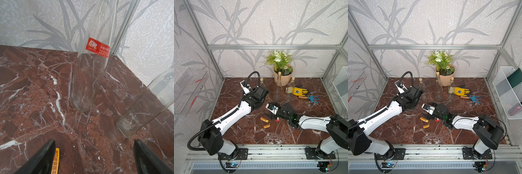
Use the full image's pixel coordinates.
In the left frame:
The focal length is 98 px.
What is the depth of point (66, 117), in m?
0.28
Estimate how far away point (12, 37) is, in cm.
44.9
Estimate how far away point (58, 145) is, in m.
0.23
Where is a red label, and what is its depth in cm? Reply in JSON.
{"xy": [97, 47], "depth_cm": 18.1}
